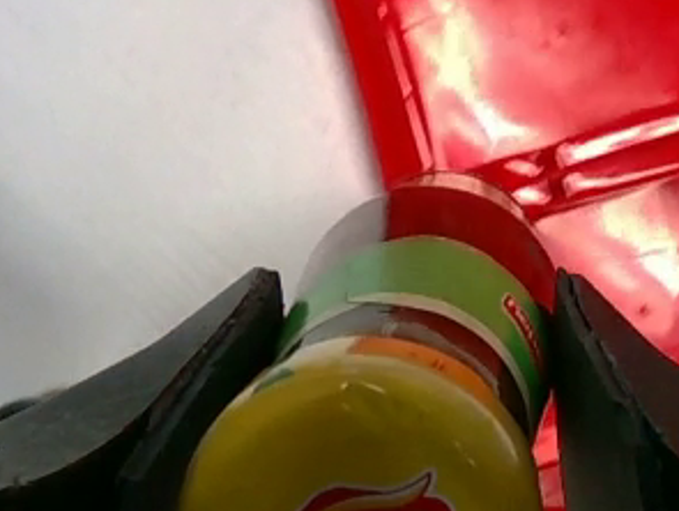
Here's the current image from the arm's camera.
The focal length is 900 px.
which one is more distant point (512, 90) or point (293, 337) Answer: Point (512, 90)
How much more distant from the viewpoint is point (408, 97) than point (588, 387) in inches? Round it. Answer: 9 inches
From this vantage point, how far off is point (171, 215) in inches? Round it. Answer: 15 inches
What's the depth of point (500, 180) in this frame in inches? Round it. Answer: 12 inches
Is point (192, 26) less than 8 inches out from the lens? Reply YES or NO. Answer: NO
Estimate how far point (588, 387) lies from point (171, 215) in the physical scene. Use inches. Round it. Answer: 12 inches
